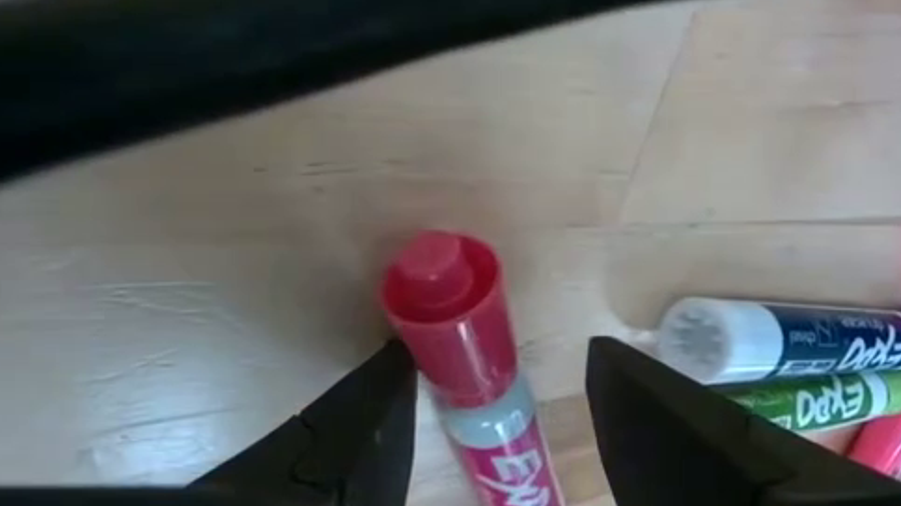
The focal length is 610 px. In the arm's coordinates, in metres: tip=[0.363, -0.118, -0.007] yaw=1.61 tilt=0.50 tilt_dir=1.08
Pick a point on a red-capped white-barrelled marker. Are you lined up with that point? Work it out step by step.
Red-capped white-barrelled marker: pixel (480, 424)
Where the gripper would land: (507, 368)
Gap right in the image ≈ -0.011 m
Gap up in the image ≈ 0.002 m
Image right, in the arm's axes = (cos(yaw), sin(yaw)) = (cos(1.61), sin(1.61)) = (-0.039, 0.999)
Image up, in the arm's axes = (-sin(yaw), cos(yaw)) = (-0.999, -0.039)
Move = gap right × image right + gap up × image up = -0.011 × (-0.039, 0.999) + 0.002 × (-0.999, -0.039) = (-0.002, -0.011) m
New position = tip + move = (0.363, -0.118) + (-0.002, -0.011) = (0.361, -0.129) m
Length of the move = √((-0.002)² + (-0.011)²) = 0.011 m
Lined up (within 0.02 m)? 0.011 < 0.02, so yes
